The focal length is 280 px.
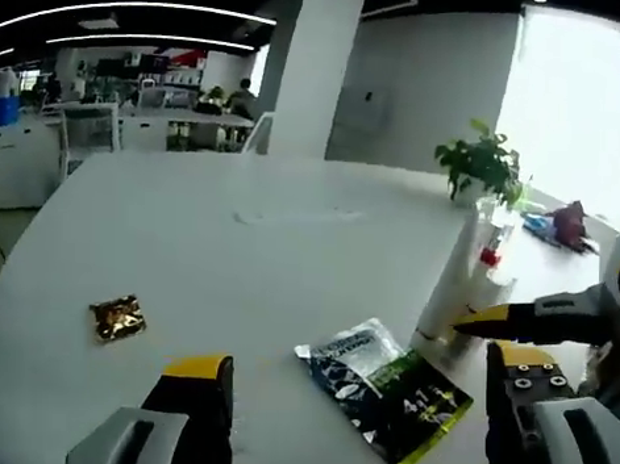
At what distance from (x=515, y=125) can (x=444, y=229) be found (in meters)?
2.098

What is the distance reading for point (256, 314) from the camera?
305 mm

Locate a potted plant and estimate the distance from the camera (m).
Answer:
[483, 164], 0.863 m

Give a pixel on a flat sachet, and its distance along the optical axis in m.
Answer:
[385, 387], 0.231 m

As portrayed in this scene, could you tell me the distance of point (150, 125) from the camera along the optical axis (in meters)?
1.823

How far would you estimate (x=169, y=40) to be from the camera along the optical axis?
3954 mm

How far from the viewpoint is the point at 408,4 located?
2.420 m

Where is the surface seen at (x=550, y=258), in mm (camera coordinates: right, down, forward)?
(763, 96, 645)

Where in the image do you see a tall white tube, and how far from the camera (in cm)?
[449,287], 23.6 cm

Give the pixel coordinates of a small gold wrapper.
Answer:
(116, 318)

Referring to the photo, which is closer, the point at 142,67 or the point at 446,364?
the point at 446,364

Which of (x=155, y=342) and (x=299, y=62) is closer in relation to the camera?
(x=155, y=342)

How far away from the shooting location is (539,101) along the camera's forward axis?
1.614 metres

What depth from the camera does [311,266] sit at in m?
0.419

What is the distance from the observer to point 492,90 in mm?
1930

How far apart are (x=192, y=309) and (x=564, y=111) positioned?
107.85 inches

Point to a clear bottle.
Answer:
[485,279]

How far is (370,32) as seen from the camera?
9.939 feet

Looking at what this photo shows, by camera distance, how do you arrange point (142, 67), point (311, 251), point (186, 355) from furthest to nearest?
point (142, 67) → point (311, 251) → point (186, 355)

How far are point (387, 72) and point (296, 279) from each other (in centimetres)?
334.4

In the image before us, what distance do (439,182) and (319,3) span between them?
2.336m

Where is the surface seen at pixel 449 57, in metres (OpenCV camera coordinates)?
(1.399, -1.839, 2.223)
